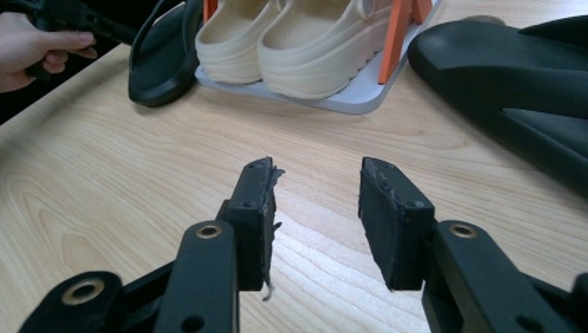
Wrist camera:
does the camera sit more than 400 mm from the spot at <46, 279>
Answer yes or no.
no
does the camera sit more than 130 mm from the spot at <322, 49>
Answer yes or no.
yes
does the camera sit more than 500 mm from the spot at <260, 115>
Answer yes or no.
no
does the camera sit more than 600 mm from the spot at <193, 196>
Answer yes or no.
no
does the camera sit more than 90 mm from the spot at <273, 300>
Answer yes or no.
yes
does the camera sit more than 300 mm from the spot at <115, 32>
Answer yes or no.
yes
